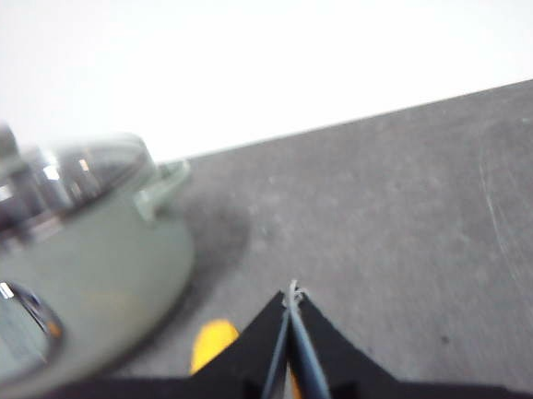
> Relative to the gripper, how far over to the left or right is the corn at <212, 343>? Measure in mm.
Left 60 mm.
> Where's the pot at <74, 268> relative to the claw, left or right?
Left.
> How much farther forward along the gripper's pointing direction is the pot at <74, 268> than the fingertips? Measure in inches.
Approximately 6.3 in.
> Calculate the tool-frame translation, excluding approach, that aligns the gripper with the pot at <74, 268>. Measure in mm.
Left 156 mm; down 67 mm.
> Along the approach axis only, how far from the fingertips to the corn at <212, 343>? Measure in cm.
Approximately 14.8 cm.
